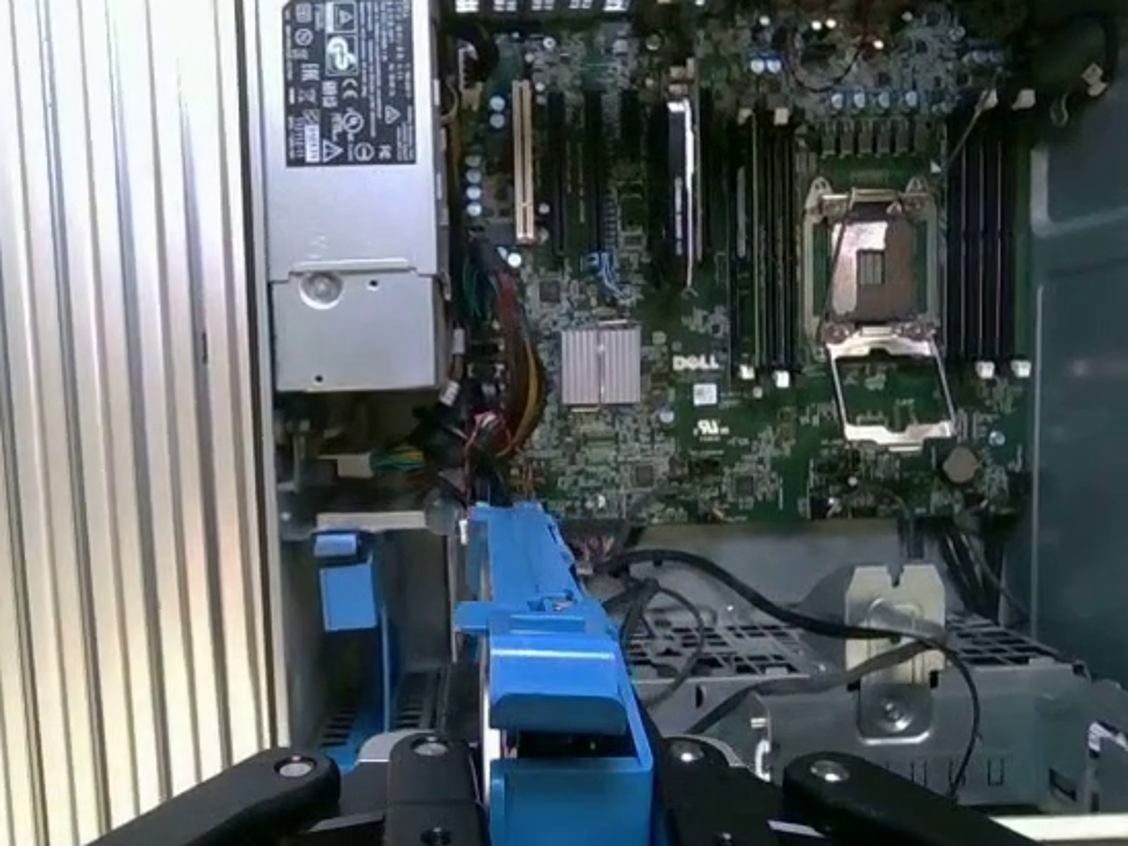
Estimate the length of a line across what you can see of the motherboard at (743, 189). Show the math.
Actual span ~ 29.9 cm
Edge pixels: (735, 6), (759, 520)
Apparent span = sqrt((759 - 735)**2 + (520 - 6)**2) = 515 px
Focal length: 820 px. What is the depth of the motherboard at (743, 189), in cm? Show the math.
Depth = focal length * actual span / apparent span = 820 * 29.9 / 515 = 47.6 cm
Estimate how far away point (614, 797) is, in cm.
10.7
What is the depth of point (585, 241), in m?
0.477
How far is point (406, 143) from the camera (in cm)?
32.5
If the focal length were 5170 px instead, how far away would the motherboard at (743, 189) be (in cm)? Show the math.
Depth = focal length * actual span / apparent span = 5170 * 29.9 / 515 = 300.2 cm
